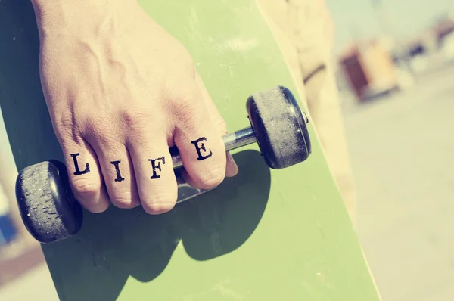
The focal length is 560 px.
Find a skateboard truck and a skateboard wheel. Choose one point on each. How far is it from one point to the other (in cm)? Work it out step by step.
Skateboard truck: at (265, 129), depth ~ 36.7 cm
Skateboard wheel: at (279, 127), depth ~ 36.6 cm
Offset across the image ~ 0.9 cm
Depth offset = 36.7 - 36.6 = 0.1 cm
Total distance = sqrt(offset across the image**2 + depth offset**2) = sqrt(0.9**2 + 0.1**2) = 0.9 cm
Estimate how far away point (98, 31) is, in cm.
36.3
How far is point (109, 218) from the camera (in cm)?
42.8
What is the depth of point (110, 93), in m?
0.35
